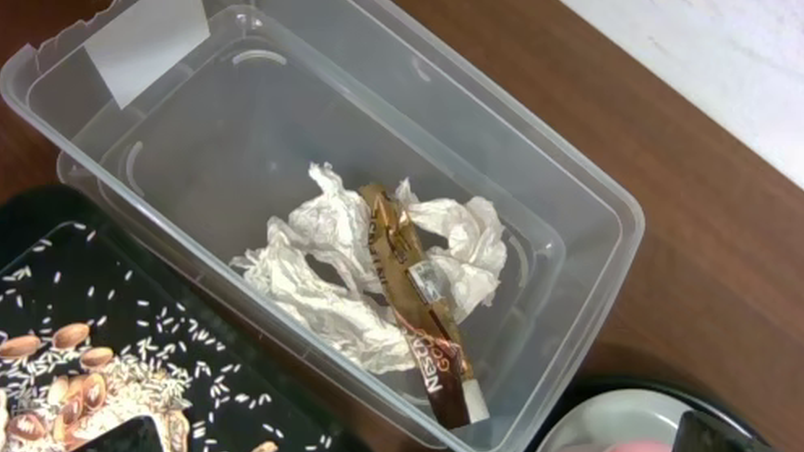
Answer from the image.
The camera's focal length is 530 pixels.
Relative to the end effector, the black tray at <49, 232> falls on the left.
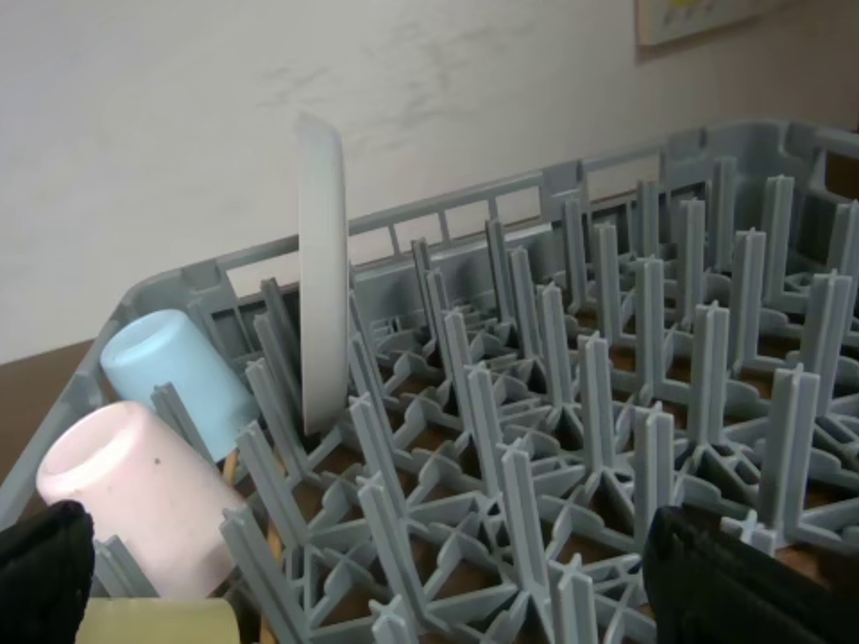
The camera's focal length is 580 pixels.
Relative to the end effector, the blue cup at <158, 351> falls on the left.
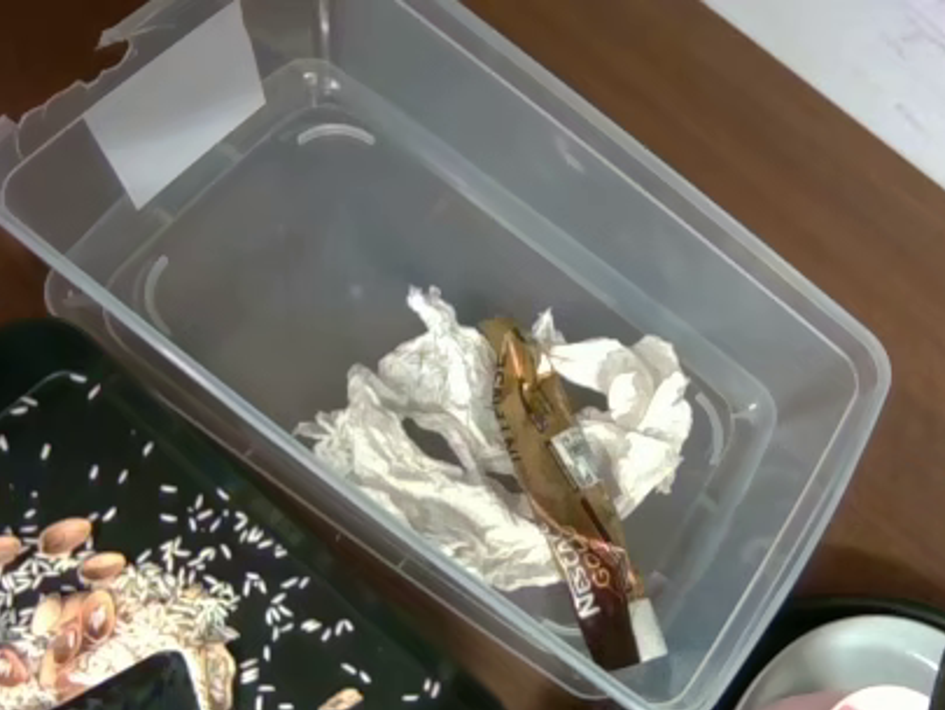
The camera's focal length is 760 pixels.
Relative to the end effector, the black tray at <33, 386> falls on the left.
